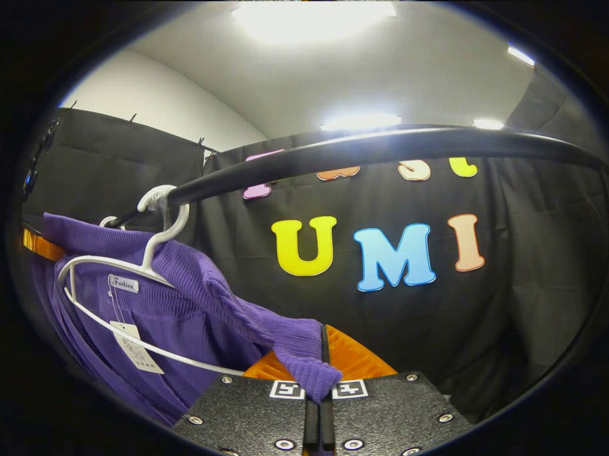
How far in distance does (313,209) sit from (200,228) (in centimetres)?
74.7

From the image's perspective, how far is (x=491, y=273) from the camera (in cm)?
71.0

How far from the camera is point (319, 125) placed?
2758 millimetres

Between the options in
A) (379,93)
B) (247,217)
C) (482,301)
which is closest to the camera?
(482,301)

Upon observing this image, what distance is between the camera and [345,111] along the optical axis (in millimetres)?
2388

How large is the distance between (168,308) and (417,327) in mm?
1078

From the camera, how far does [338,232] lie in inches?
41.71

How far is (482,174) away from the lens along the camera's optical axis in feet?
2.674

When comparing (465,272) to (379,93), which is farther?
(379,93)

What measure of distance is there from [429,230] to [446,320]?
0.557 meters

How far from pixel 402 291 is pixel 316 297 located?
1.448 ft

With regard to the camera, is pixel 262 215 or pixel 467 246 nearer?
pixel 467 246

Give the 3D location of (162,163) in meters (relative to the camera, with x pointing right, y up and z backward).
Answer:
(-0.979, 0.507, -1.084)

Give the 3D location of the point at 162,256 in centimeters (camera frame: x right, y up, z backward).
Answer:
(-12.7, -2.8, -14.8)

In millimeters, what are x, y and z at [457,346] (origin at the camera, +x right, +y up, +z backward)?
(844, -756, -705)

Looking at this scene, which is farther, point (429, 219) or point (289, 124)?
point (289, 124)

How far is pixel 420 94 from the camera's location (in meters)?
1.718

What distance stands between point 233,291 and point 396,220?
1.017m

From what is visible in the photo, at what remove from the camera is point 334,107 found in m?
2.290

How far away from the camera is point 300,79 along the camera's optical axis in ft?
5.574

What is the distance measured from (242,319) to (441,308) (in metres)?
1.065

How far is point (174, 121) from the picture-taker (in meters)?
1.229

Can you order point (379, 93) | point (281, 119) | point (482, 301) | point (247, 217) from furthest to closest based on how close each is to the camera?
point (281, 119), point (379, 93), point (247, 217), point (482, 301)
